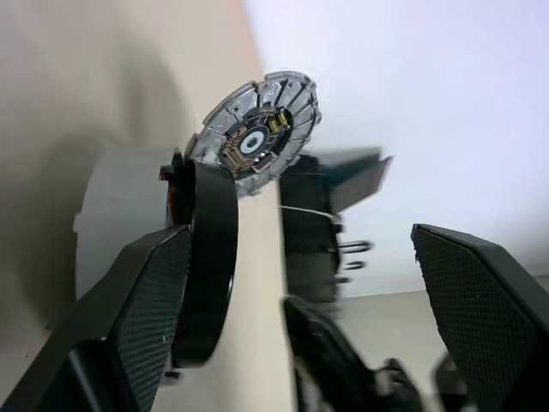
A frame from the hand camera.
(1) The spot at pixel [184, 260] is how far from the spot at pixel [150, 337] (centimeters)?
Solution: 2.5
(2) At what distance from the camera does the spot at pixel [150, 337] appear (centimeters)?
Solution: 6.9
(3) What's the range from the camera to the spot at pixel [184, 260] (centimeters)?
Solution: 9.1
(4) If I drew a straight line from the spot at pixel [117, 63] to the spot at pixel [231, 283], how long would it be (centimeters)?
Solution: 13.6
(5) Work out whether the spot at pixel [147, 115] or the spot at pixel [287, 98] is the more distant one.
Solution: spot at pixel [147, 115]
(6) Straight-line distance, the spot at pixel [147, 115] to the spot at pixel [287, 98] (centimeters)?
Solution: 8.6
